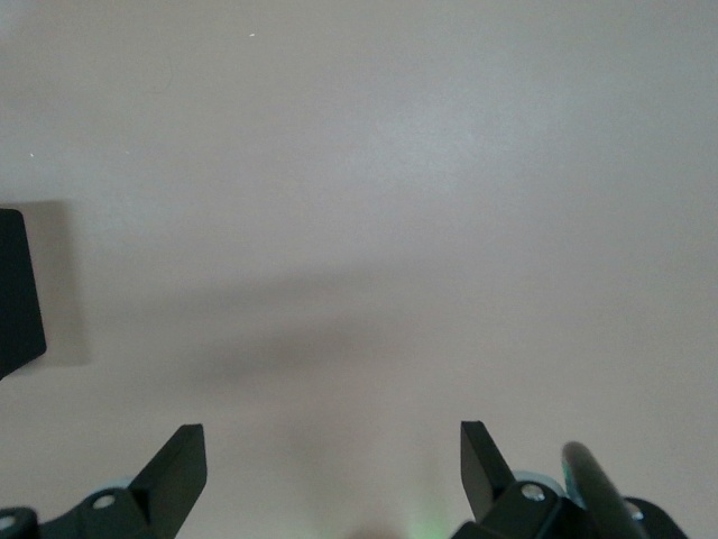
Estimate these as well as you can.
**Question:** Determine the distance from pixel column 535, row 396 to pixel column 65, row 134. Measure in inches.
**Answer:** 30.7 in

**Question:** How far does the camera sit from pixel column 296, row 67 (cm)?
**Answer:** 58.6 cm

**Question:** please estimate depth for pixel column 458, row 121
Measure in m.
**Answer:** 0.588 m

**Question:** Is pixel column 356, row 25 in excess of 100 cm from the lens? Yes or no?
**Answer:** no

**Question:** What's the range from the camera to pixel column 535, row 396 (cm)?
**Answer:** 64.1 cm

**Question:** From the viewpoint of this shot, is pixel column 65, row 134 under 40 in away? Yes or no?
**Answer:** yes

